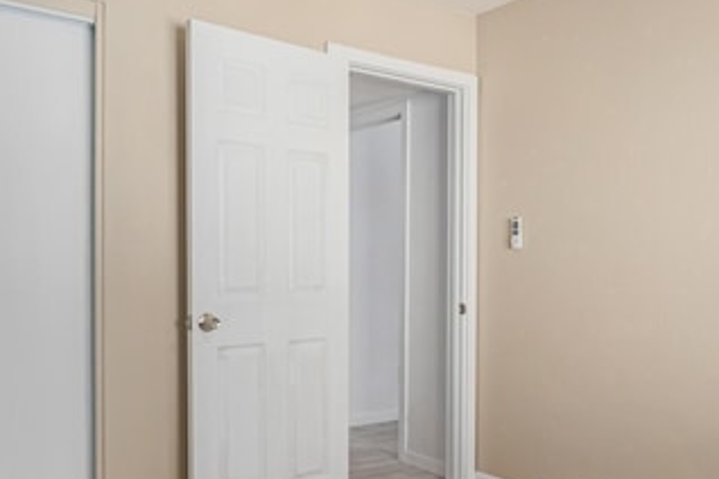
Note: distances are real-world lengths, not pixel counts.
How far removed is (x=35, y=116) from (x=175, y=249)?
2.27 feet

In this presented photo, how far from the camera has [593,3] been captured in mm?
3195

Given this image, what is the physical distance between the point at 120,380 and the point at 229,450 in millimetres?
514

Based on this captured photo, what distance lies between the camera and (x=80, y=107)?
2535 millimetres

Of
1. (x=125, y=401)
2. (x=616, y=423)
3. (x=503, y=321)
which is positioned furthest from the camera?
(x=503, y=321)

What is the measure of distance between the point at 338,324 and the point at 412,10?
5.26 ft

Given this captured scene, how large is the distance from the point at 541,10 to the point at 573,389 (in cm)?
181

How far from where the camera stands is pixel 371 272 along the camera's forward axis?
17.6 feet

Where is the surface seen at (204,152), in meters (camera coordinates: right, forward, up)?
(-0.60, 2.66, 0.33)

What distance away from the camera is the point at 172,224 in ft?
8.81

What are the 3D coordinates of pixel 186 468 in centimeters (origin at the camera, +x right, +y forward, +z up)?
(-70, 268, -93)

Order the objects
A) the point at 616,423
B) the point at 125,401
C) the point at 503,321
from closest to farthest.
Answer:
the point at 125,401
the point at 616,423
the point at 503,321

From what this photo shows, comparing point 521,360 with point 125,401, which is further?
point 521,360

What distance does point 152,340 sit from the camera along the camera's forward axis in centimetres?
261

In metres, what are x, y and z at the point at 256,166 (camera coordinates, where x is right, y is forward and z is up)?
(-0.42, 2.81, 0.29)

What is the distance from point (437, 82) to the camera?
11.7 ft

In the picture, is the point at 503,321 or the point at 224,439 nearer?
the point at 224,439

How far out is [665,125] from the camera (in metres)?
2.89

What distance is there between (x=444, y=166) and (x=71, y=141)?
209 cm

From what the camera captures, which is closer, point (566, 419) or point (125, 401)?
point (125, 401)

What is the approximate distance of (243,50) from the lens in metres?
2.80

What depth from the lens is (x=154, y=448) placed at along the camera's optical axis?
261 cm

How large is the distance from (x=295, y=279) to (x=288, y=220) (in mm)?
252
